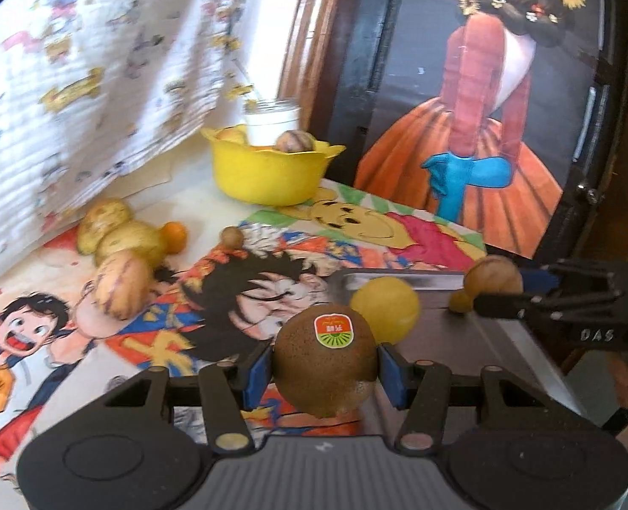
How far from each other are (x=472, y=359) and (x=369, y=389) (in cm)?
16.8

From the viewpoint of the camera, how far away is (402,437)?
5.8 centimetres

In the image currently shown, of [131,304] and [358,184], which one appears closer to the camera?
[131,304]

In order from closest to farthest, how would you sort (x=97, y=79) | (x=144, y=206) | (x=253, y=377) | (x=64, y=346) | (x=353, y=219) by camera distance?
1. (x=253, y=377)
2. (x=64, y=346)
3. (x=97, y=79)
4. (x=144, y=206)
5. (x=353, y=219)

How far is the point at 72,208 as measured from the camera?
24.8 centimetres

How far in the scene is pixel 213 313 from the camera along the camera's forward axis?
0.250 m

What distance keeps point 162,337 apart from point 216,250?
0.468ft

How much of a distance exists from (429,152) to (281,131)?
492 mm

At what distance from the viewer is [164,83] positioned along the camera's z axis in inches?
12.45

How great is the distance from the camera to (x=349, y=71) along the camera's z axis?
2.318 ft

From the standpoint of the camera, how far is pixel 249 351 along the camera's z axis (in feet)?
0.731

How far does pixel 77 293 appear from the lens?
226mm

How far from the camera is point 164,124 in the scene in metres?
0.344

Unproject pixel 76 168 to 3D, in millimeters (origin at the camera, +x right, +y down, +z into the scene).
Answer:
(-228, -86, 230)

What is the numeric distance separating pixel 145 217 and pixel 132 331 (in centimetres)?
22.1

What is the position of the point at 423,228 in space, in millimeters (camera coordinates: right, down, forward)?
(191, -47, 529)

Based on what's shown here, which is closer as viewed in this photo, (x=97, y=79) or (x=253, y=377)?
(x=253, y=377)
